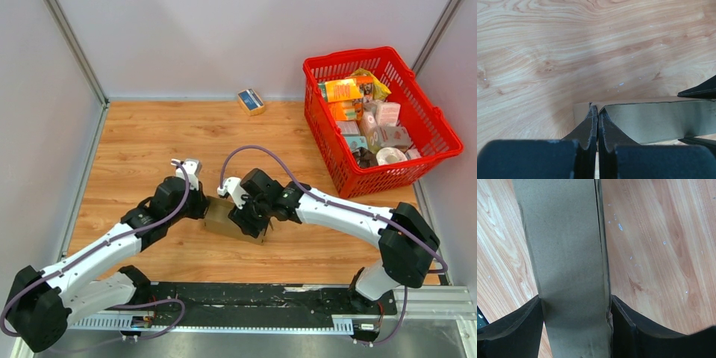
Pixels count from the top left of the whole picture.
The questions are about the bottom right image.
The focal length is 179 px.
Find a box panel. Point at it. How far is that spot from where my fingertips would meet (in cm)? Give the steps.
Where the fingertips would meet: pixel (568, 299), depth ≈ 14.9 cm
Box panel: pixel (567, 241), depth ≈ 11.3 cm
Ahead = object depth - fingertip depth = 11.3 - 14.9 = -3.6 cm
Right of the fingertips ≈ 0.1 cm
Down from the fingertips ≈ -4.1 cm
Total distance = sqrt(ahead^2 + right^2 + down^2) = sqrt((-3.6)^2 + 0.1^2 + (-4.1)^2) = 5.5 cm
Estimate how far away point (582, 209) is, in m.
0.106
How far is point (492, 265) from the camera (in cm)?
22.3
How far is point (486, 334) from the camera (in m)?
0.067
